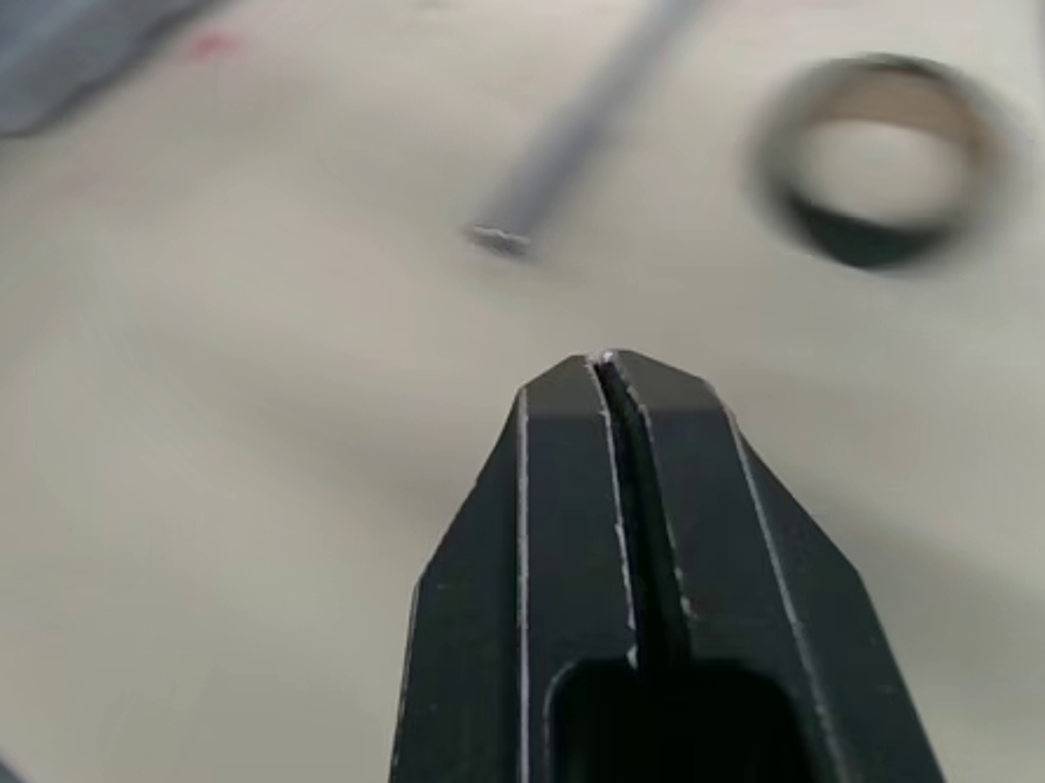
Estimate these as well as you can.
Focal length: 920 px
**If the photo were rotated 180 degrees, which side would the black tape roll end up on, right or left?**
left

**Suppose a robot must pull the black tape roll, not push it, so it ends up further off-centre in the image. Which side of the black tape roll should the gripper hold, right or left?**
right

